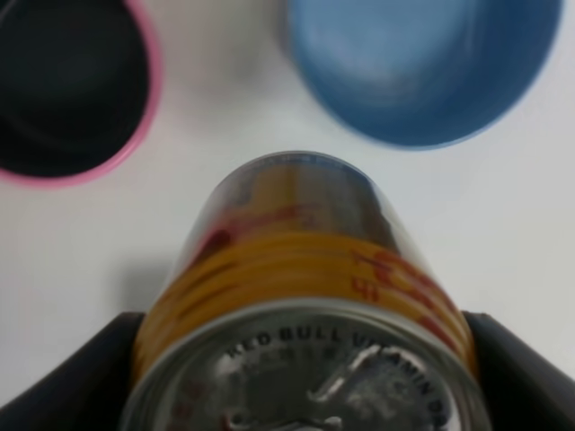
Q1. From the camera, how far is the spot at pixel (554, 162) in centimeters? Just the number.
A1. 30.5

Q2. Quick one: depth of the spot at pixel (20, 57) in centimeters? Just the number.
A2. 24.5

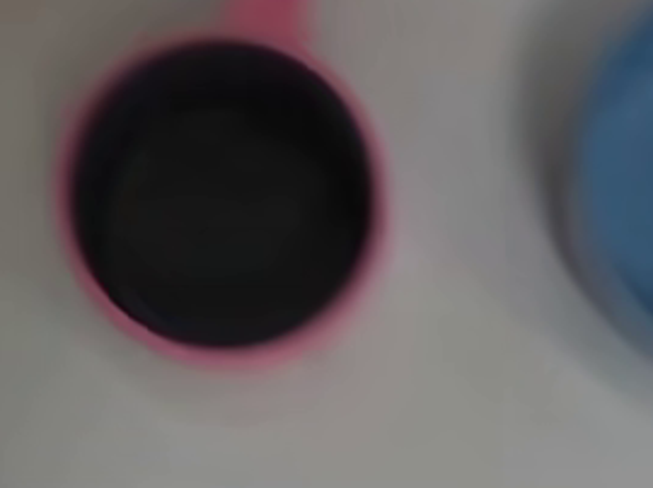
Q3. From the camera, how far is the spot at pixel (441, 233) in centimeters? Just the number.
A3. 43.8

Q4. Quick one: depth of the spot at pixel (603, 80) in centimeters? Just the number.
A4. 42.2

